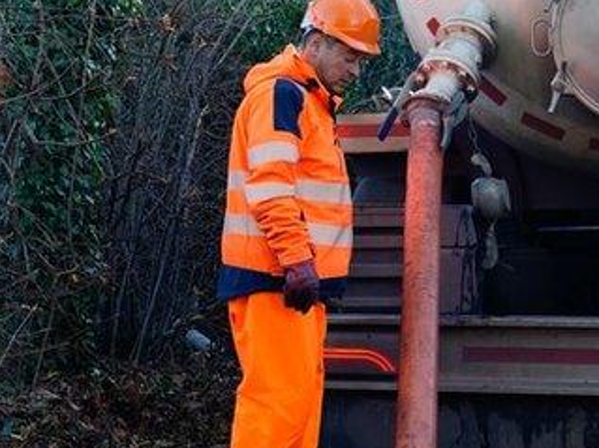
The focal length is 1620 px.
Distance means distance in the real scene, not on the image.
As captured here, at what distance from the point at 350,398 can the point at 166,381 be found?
2.07 m

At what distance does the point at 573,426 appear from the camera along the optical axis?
18.0 ft

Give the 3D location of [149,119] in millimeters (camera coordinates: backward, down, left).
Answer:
(-7390, -482, 689)

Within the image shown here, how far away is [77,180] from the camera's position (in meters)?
7.00

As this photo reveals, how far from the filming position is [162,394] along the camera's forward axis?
719 centimetres

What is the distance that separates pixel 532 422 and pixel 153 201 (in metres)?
2.66

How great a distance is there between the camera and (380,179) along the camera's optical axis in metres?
5.96

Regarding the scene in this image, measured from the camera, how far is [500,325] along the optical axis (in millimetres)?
5494

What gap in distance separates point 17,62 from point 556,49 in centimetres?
214

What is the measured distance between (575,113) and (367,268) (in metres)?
0.90

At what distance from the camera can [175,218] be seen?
7.71 metres

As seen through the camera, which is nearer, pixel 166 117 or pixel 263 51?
pixel 166 117

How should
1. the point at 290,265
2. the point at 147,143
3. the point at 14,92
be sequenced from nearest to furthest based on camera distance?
the point at 290,265
the point at 14,92
the point at 147,143

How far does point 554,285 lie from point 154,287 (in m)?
2.16

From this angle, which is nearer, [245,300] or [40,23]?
[245,300]

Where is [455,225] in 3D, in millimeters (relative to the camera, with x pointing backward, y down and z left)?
(-5624, 5, -537)

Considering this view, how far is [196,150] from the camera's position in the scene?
7902 mm

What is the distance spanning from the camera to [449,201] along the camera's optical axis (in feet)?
19.4

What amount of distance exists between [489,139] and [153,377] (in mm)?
2218

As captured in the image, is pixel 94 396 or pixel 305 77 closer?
pixel 305 77

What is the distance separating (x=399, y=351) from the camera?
5467 millimetres

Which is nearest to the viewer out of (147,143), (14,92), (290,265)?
(290,265)

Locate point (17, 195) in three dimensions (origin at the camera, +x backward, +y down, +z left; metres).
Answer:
(-6.54, -0.11, 1.14)
